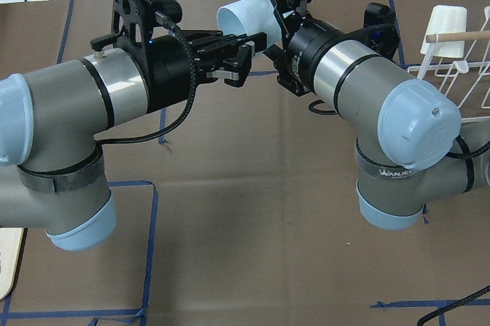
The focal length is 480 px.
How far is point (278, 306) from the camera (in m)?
0.790
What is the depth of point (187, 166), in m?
0.908
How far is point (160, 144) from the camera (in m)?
0.931
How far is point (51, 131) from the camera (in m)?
0.436
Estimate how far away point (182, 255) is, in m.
0.833
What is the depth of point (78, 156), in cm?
46.5
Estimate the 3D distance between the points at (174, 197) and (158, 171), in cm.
6.4
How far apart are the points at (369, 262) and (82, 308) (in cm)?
49.1
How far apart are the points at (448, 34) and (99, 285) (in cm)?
72.5
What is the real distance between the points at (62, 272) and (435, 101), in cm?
69.7
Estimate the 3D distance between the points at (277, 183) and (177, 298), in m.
0.268
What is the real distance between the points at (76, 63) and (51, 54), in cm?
67.3
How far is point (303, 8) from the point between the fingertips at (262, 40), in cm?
7.9
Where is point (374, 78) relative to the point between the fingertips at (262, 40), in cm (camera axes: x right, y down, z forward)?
11.3, 8.2, -14.8
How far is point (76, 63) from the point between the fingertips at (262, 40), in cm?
24.0
